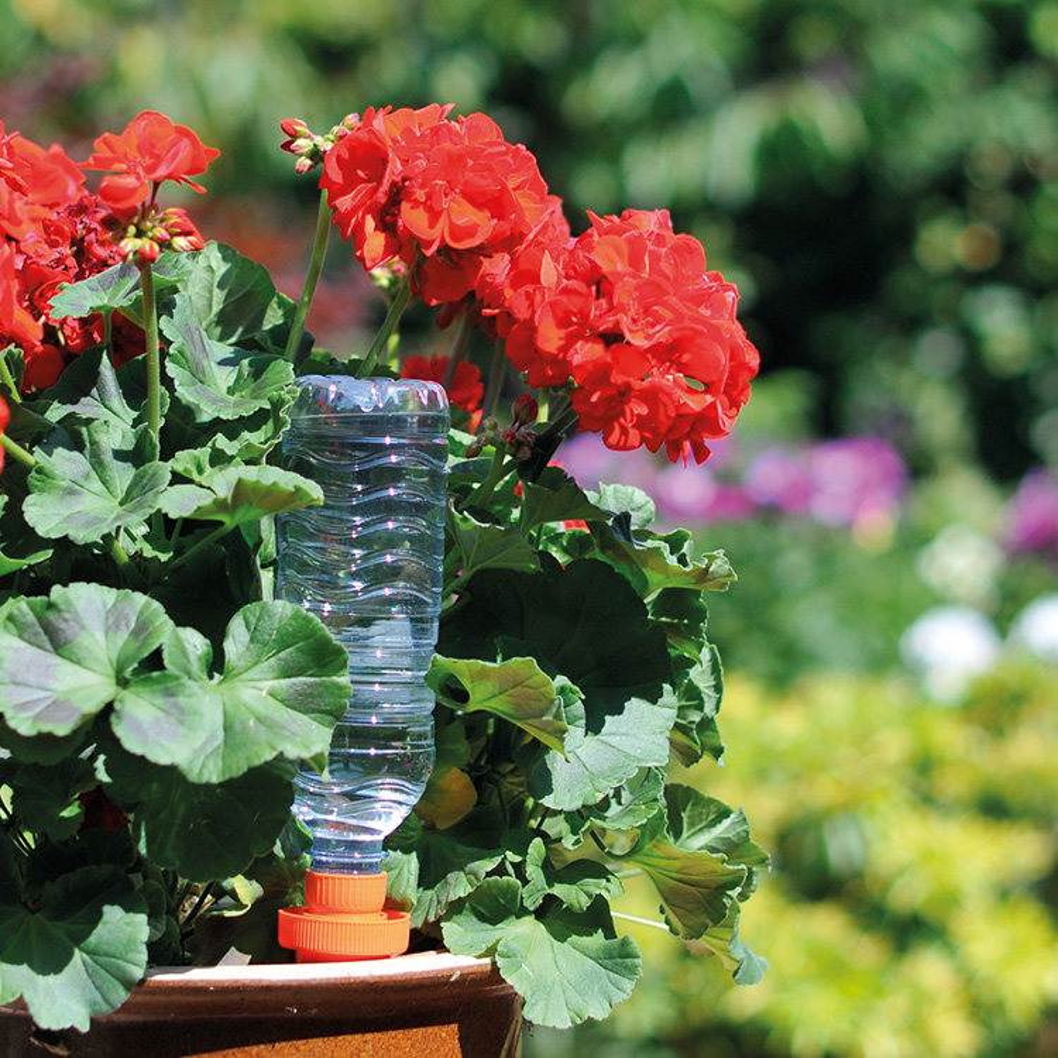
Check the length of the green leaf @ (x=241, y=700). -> 8.6 cm
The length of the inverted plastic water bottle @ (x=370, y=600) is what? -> 21.7 cm
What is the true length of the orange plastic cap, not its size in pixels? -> 5.0 cm
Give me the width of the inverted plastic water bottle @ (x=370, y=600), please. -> 6.7 cm
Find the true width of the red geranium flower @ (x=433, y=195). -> 8.9 cm
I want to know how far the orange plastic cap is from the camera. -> 78.2 cm
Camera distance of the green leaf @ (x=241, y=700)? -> 73.5 cm
